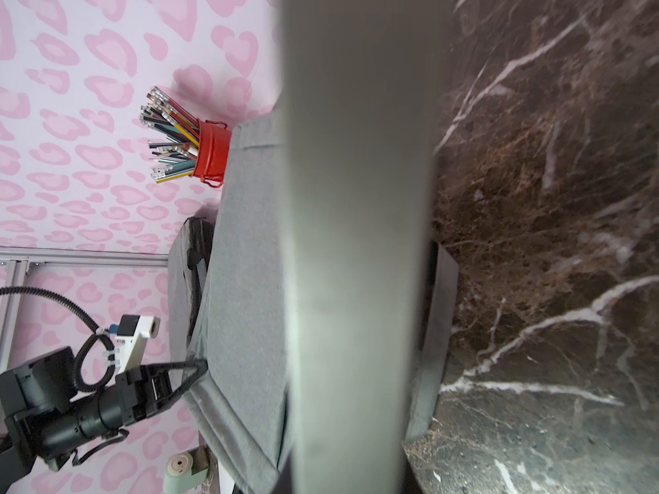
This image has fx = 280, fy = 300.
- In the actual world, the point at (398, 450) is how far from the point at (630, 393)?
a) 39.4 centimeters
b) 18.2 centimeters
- b
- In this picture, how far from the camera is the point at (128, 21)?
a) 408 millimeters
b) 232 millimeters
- a
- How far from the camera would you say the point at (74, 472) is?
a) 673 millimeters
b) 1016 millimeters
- a
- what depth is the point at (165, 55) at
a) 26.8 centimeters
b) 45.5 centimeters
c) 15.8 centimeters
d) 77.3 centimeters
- b
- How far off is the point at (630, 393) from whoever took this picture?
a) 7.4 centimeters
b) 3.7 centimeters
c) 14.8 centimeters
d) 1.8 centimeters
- c
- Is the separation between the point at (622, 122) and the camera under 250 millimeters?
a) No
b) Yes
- b
